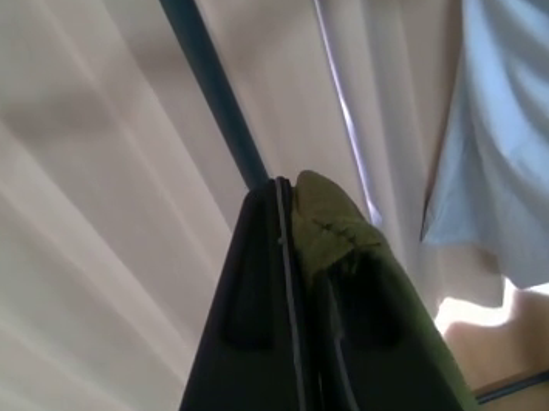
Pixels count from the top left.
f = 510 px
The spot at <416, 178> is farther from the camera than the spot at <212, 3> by 8.6 inches.
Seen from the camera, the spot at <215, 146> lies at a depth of 23.6 inches.
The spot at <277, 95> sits 22.3 inches from the camera.
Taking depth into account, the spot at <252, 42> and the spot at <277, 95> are 2.7 inches apart.
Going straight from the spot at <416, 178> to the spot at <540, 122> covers 8.6 inches.
